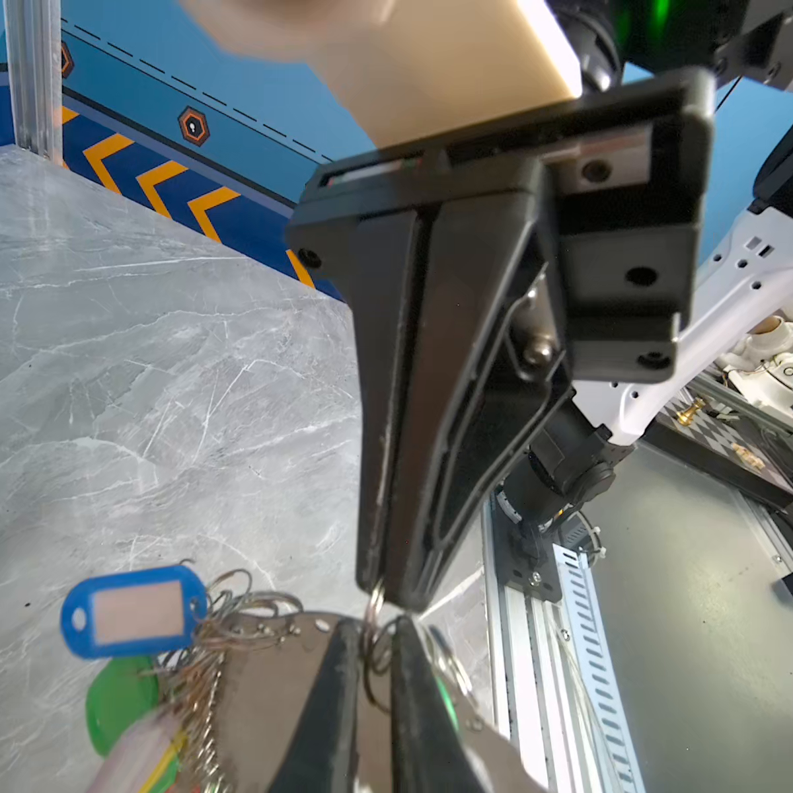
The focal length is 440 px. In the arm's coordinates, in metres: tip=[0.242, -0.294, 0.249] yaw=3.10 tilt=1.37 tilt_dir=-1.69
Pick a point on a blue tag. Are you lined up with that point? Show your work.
Blue tag: pixel (137, 612)
Where the gripper would land if lowered vertically: (370, 645)
Offset right in the image ≈ -0.052 m
Offset up in the image ≈ 0.024 m
Image right, in the arm's axes = (cos(yaw), sin(yaw)) = (cos(3.10), sin(3.10)) = (-0.999, 0.042)
Image up, in the arm's axes = (-sin(yaw), cos(yaw)) = (-0.042, -0.999)
Move = offset right × image right + offset up × image up = -0.052 × (-0.999, 0.042) + 0.024 × (-0.042, -0.999) = (0.051, -0.026) m
Target = tip + move = (0.242, -0.294) + (0.051, -0.026) = (0.293, -0.320) m
Distance to move = √(0.051² + (-0.026)²) = 0.057 m
Lined up (within 0.02 m)? 0.057 ≥ 0.02, so no
